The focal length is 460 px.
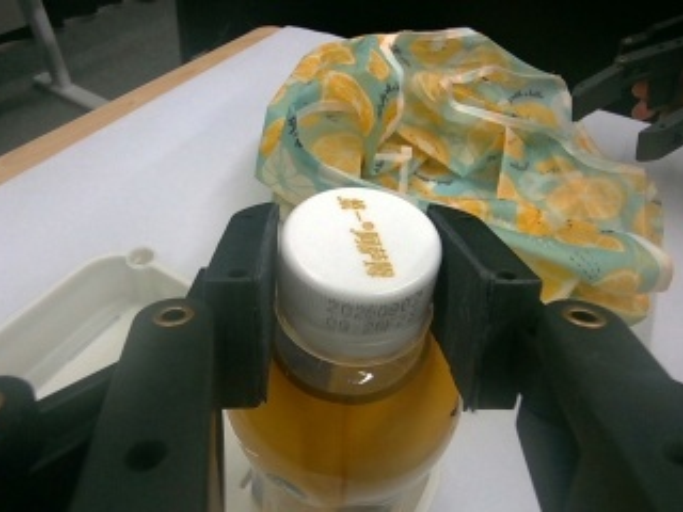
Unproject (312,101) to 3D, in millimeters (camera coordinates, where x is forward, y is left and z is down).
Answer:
(247, 16, -83)

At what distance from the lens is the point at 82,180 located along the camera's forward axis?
1.147 feet

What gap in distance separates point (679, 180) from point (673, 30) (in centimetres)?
13.8

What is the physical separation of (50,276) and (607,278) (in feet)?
1.014

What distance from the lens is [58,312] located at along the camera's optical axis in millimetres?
237

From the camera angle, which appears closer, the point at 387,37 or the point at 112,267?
the point at 112,267

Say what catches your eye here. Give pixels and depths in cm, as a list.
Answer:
- white cap [357, 265]: 8.5 cm

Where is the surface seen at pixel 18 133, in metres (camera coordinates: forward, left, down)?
(1.464, 1.061, -0.403)

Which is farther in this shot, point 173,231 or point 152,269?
point 173,231

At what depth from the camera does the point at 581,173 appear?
331 mm

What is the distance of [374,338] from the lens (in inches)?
3.33

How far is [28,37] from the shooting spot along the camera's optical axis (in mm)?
1835

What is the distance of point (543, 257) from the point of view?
0.198 m

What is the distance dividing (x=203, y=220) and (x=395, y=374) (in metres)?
0.265

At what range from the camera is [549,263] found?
0.654 feet

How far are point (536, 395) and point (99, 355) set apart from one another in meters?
0.241

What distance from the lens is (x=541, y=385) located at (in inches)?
2.83

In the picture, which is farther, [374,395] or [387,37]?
[387,37]
